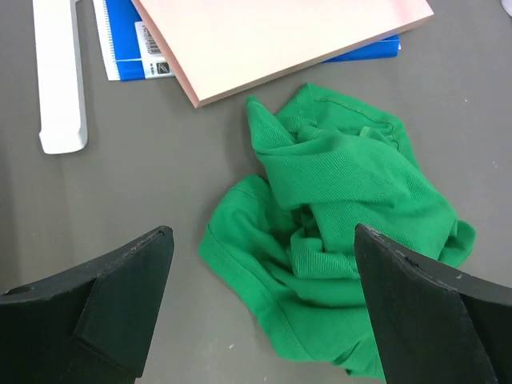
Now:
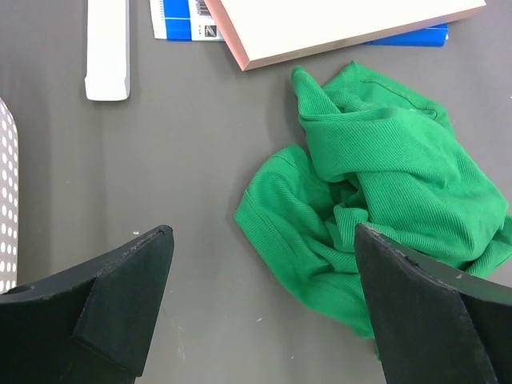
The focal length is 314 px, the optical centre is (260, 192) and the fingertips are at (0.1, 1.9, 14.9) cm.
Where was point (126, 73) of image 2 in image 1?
[80, 123]
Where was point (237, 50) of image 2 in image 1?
[188, 89]
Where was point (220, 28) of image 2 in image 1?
[171, 67]
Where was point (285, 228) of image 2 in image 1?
[247, 259]
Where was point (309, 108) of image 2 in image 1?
[261, 141]
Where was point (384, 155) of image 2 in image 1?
[331, 187]
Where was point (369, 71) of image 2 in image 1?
[323, 90]
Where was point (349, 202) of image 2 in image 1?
[308, 227]
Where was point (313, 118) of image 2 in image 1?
[264, 151]
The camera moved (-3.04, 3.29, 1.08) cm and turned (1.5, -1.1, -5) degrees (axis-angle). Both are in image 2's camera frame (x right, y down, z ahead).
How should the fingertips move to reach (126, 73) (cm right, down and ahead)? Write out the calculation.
Same point in image 1: (80, 123)
Lens distortion: small
Corrected for the turn = (80, 123) rotated by (-1.5, 1.1, 5) degrees = (95, 117)
Disparity in y = 117 - 73 = 44 px
Pixels from centre = 117 - 192 = -75 px
Depth = (focal length * move down - pixels from centre * move ahead) / disparity = (314 * 3.29 - (-75) * 1.08) / 44 = (1033.06 - (-81)) / 44 = 1114.06 / 44 = 25.3 cm
Right of the camera: about -10.9 cm
Down from the camera: about -9.7 cm
Offset = (right, down, depth) - fingertips = (-10.9, -9.7, 25.3) - (0.1, 1.9, 14.9) = (-11.0, -11.6, 10.4) cm
Is that point where the fingertips would close? no
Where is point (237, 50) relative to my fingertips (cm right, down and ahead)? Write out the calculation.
Same point in image 1: (188, 89)
Lens distortion: small
Corrected for the turn = (188, 89) rotated by (-1.5, 1.1, 5) degrees = (204, 93)
Disparity in y = 93 - 50 = 43 px
Pixels from centre = 93 - 192 = -99 px
Depth = (focal length * move down - pixels from centre * move ahead) / disparity = (314 * 3.29 - (-99) * 1.08) / 43 = (1033.06 - (-106.92)) / 43 = 1139.98 / 43 = 26.5 cm
Right of the camera = (x - centre x) * depth / focal length = (237 - 260) * 26.5 / 314 = -1.9 cm
Down from the camera = (y - centre y) * depth / focal length = (50 - 192) * 26.5 / 314 = -12.0 cm
Offset = (right, down, depth) - fingertips = (-1.9, -12.0, 26.5) - (0.1, 1.9, 14.9) = (-2.0, -13.9, 11.6) cm
Is that point where the fingertips would close? no
